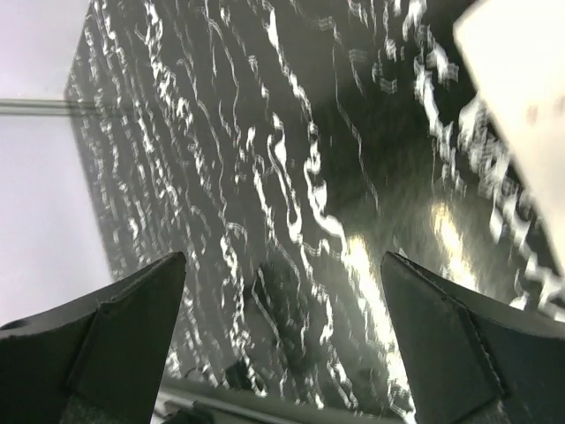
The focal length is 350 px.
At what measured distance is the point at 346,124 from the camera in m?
0.271

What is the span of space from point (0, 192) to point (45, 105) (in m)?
0.243

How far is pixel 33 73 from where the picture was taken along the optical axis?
0.758 m

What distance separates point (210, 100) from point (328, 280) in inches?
9.70

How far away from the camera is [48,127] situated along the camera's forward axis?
86.9 cm

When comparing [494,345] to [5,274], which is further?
[5,274]

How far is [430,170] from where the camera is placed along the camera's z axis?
0.751ft

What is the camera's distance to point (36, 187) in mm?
821

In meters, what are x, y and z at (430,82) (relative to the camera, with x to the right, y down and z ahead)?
(0.092, -0.085, 0.219)

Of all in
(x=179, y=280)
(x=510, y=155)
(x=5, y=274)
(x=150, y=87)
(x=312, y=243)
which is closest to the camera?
(x=179, y=280)

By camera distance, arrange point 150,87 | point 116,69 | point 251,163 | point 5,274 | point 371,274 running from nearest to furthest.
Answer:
1. point 371,274
2. point 251,163
3. point 150,87
4. point 116,69
5. point 5,274

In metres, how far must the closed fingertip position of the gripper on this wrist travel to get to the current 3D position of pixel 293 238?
0.189

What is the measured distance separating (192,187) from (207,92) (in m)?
0.128

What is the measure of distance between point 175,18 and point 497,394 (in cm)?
48.9

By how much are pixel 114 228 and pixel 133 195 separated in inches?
6.50

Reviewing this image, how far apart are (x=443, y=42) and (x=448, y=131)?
0.053 metres

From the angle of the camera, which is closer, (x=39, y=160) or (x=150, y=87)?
(x=150, y=87)

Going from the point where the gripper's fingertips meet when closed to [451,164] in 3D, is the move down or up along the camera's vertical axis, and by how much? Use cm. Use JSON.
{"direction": "up", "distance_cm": 5.2}

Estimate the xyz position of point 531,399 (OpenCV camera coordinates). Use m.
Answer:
(0.044, 0.033, 0.062)

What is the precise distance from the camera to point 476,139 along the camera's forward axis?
0.206m

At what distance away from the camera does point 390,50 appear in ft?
0.768

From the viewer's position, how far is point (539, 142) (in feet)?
0.514

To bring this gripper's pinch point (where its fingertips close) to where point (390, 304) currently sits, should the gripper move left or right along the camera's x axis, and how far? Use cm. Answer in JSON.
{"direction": "right", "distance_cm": 4.4}

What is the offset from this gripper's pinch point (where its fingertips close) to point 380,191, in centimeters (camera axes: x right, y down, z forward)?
(7.3, -3.8, 11.0)

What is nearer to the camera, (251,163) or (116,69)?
(251,163)

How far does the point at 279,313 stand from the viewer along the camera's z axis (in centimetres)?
37.5

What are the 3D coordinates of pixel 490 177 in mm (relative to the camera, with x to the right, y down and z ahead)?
(121, -23, 203)
